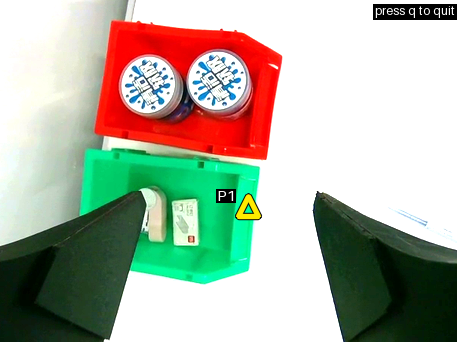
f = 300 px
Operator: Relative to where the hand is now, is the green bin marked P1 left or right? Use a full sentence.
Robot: The lateral correction needed for the green bin marked P1 is to the right.
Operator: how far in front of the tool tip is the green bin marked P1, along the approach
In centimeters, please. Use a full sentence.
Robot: Only counting the approach direction, the green bin marked P1 is forward of the fingertip plane by 8.8 cm.
